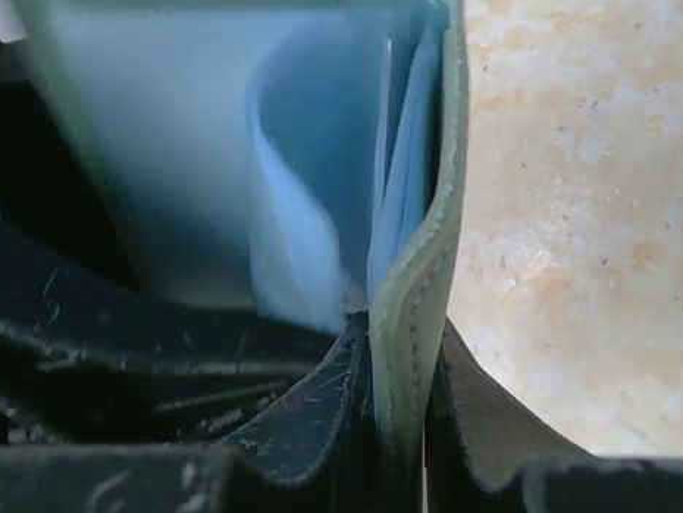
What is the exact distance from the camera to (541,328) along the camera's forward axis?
29.7 cm

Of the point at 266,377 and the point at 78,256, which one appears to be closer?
the point at 266,377

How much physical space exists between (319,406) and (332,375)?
0.01 m

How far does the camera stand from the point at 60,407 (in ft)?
0.45

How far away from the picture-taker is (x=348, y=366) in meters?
0.11

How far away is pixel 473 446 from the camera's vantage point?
7.2 centimetres

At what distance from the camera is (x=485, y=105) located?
326mm

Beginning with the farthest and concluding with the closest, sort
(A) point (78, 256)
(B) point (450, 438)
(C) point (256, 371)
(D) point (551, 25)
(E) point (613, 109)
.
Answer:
(D) point (551, 25), (E) point (613, 109), (A) point (78, 256), (C) point (256, 371), (B) point (450, 438)

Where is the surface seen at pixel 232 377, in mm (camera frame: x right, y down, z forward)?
(-23, 26, 141)

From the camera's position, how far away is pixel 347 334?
12.4 cm

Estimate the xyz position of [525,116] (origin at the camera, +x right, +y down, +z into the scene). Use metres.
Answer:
(0.093, -0.070, 0.309)

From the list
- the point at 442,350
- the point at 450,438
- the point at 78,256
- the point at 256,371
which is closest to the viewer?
the point at 450,438

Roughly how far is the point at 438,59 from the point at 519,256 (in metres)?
0.21

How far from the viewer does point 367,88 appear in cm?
11.9

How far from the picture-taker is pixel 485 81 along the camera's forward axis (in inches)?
12.88

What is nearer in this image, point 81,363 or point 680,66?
point 81,363

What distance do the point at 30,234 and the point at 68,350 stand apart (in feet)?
0.14

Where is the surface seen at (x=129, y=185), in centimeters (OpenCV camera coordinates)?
(-4.8, -1.6, 15.4)

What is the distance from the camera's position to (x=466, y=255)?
330 millimetres

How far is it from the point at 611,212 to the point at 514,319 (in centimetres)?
7.1

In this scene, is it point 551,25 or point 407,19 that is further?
point 551,25

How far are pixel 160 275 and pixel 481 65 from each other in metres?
0.22
